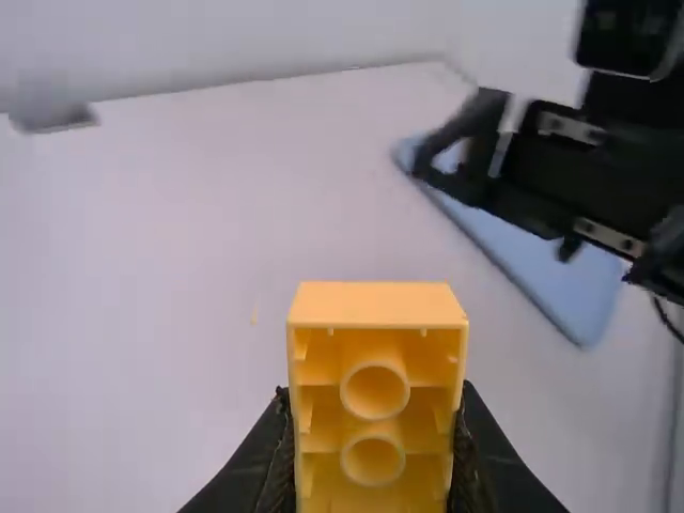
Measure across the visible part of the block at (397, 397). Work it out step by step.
True size: about 3.2 cm
Edges: (291, 397), (460, 397)
Size in the image = 460 - 291 = 169 px
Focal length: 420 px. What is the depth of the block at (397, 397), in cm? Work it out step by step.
Distance = focal length * true size / size in the image = 420 * 3.2 / 169 = 8.0 cm
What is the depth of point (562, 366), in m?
0.492
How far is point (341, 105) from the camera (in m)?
0.617
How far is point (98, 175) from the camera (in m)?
0.361
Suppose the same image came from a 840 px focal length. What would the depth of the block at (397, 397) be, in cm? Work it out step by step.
Distance = focal length * true size / size in the image = 840 * 3.2 / 169 = 15.9 cm
